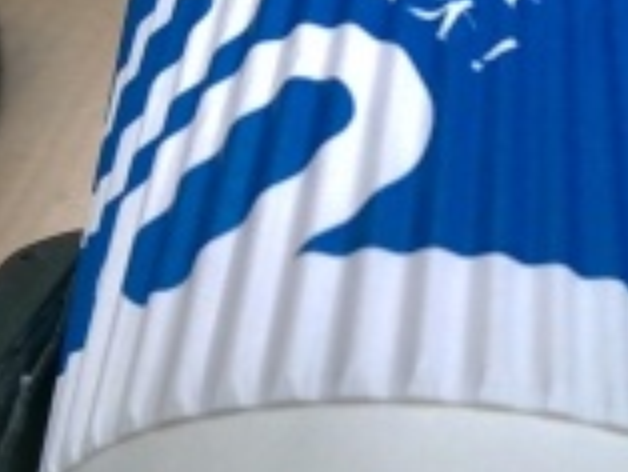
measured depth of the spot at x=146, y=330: 2.2 in
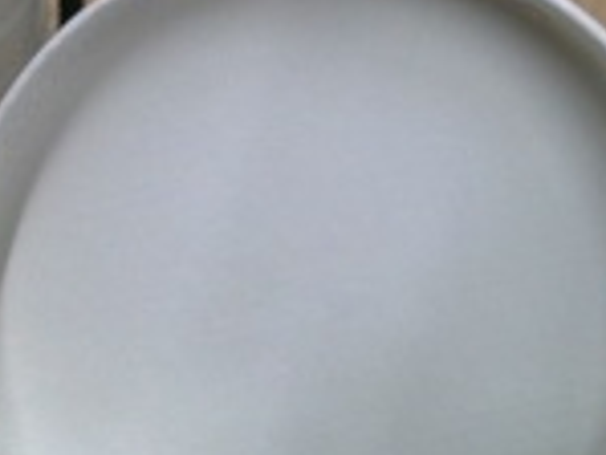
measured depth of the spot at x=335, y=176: 2.9 in
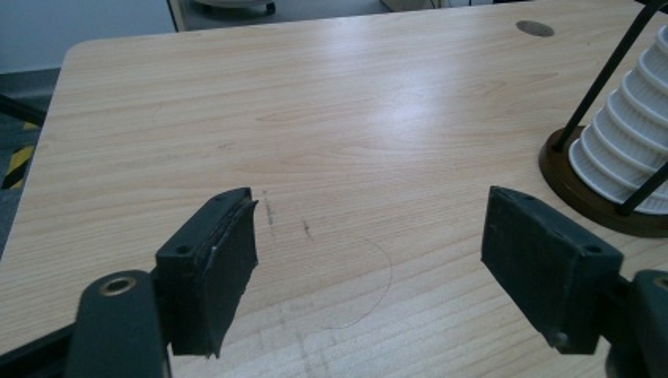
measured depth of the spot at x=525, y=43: 16.3 in
